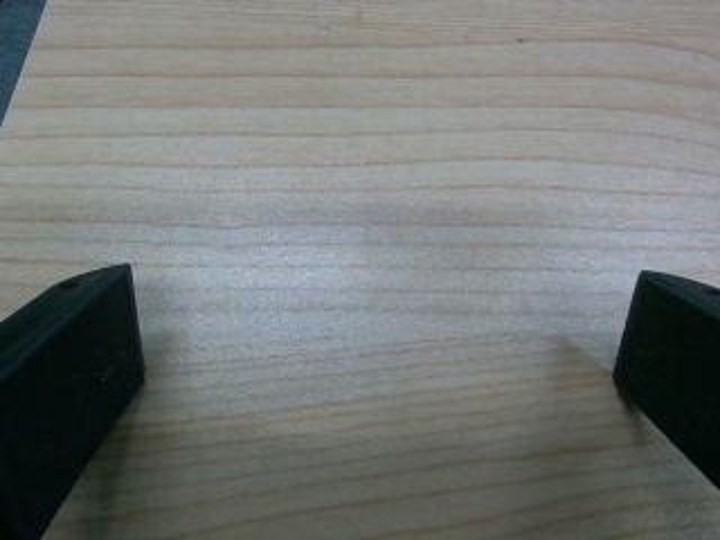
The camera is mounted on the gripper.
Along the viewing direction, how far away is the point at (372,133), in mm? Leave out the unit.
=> 125
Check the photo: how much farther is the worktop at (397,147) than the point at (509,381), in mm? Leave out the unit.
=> 23
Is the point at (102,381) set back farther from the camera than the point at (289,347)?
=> No
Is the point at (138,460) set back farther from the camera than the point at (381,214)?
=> No
